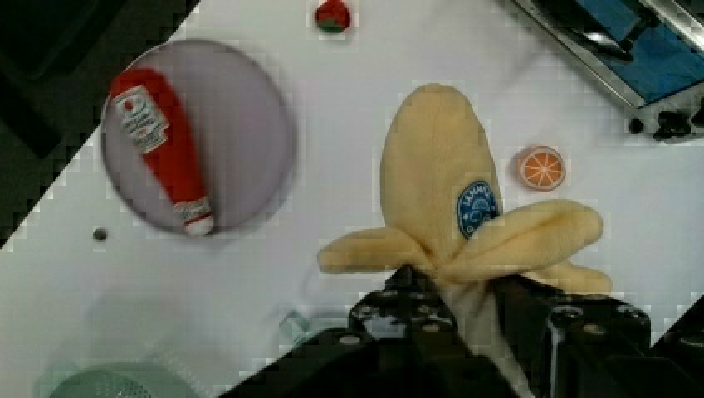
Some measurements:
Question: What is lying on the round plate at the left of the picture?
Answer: It is a red plush ketchup bottle with a white label.

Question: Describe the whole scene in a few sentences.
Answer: A black gripper reaches in from the bottom over a white table, where a plush banana with its peel folded down lies between its fingers. Around it are a round plate with a red plush bottle on it, small fruit-like items and a greenish see-through object. A metal-edged container with a blue inside is partly visible in a corner.

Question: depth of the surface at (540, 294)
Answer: 141 mm

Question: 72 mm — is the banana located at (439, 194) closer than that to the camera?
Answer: No

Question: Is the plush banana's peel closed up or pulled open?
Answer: The peel is pulled open, with its flaps spread out.

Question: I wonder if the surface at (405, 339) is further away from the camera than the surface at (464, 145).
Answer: No

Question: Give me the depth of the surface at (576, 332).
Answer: 117 mm

